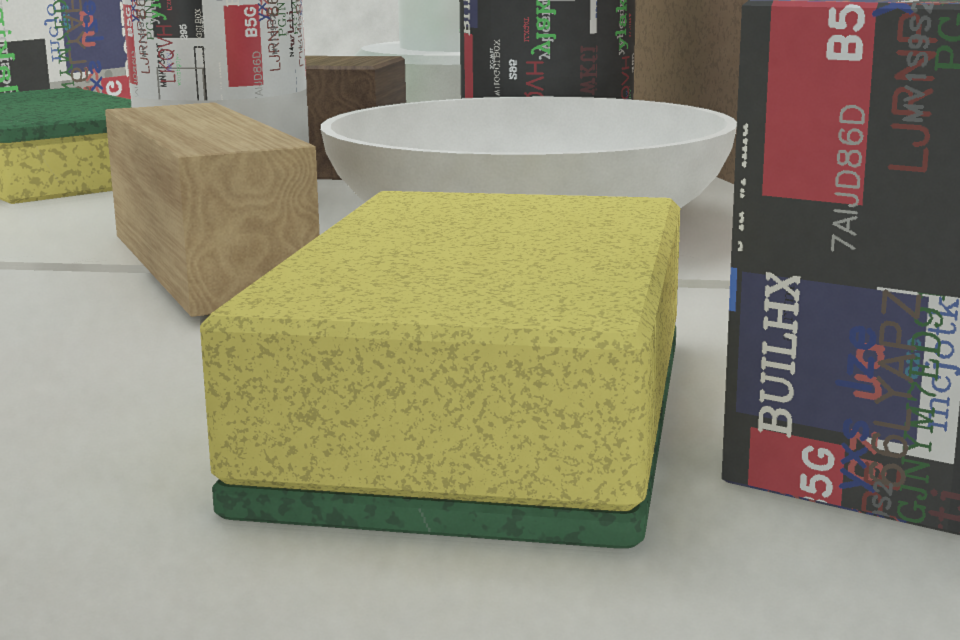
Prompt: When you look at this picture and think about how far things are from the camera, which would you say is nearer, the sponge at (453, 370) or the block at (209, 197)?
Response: the sponge

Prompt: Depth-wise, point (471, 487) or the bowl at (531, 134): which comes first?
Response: point (471, 487)

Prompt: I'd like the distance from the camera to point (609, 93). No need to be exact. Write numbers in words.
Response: forty-eight centimetres

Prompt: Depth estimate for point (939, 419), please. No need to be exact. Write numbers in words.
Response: twenty-one centimetres

